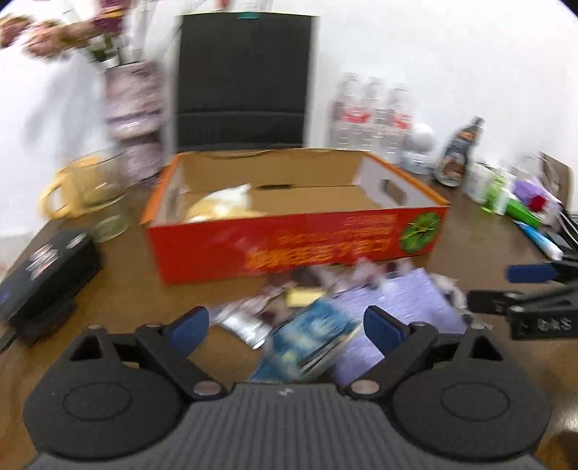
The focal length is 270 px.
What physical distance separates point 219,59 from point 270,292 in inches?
16.02

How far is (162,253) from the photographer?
0.734ft

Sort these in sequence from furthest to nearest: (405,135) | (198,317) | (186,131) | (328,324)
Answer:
(405,135), (186,131), (328,324), (198,317)

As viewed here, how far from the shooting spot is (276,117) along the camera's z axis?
1.527 ft

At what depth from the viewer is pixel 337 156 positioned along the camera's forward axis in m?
0.452

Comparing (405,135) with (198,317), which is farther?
(405,135)

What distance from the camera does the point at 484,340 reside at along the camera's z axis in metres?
0.072

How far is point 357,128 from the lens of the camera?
1.891ft

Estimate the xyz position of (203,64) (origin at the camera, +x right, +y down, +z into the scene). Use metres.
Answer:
(-0.148, -0.314, 0.384)

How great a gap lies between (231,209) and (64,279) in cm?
19.0

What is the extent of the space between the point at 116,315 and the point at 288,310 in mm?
160

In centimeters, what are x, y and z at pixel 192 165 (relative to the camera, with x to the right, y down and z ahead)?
(-15.1, -12.4, 39.9)

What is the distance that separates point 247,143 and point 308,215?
1.020 feet

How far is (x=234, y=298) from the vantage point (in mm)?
241

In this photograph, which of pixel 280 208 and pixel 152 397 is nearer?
pixel 152 397

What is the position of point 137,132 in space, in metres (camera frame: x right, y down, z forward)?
(-0.279, -0.206, 0.417)

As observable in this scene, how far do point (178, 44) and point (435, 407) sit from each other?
0.542 meters

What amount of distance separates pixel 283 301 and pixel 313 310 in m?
0.036

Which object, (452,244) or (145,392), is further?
(452,244)

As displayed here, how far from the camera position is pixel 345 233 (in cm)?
26.1

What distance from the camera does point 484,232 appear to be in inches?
15.33

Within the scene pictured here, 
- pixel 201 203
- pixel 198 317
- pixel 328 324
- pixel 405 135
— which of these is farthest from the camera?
pixel 405 135

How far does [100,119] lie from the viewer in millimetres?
471
